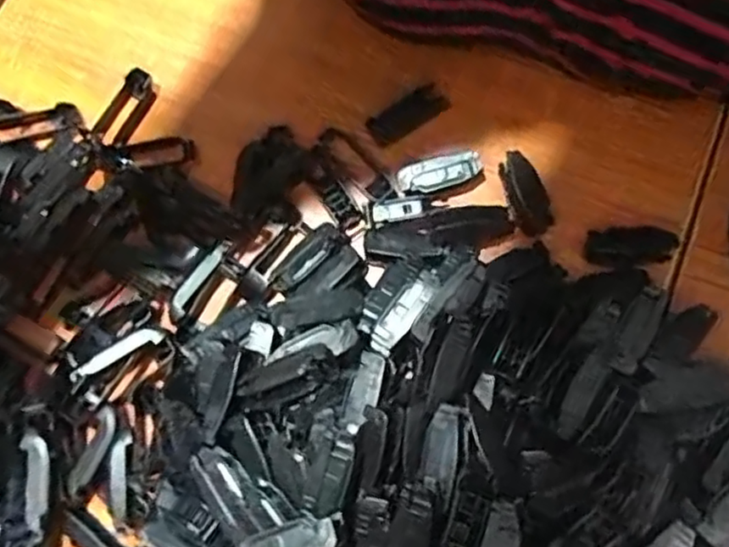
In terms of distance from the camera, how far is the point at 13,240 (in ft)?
1.281

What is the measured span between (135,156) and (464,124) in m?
0.201

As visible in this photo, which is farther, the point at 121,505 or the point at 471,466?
the point at 121,505

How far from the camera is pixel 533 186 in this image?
1.218ft

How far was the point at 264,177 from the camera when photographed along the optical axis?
15.30 inches

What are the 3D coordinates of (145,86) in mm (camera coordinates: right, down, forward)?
(-133, -115, 406)

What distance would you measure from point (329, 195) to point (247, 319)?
0.279ft

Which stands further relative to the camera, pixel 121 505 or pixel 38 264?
pixel 38 264

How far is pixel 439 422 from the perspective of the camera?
0.302m

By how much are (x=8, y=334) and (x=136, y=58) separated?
19.7 centimetres

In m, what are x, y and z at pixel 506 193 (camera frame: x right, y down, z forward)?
(0.083, -0.047, 0.376)

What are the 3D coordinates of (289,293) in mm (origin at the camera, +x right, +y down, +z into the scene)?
(-42, 11, 371)

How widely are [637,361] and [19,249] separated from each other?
350mm

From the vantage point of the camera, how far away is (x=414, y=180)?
0.375 meters

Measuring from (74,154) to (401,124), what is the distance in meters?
0.199

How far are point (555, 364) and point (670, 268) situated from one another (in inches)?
3.85

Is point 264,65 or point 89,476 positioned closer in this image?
point 89,476

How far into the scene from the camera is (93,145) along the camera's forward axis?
408 mm

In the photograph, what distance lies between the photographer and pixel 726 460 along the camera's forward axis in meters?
0.307

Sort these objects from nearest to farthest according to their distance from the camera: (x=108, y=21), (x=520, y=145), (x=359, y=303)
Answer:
1. (x=359, y=303)
2. (x=520, y=145)
3. (x=108, y=21)

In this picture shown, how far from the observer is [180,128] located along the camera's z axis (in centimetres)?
40.8

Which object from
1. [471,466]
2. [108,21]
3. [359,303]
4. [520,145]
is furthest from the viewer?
[108,21]

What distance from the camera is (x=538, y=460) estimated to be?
300mm
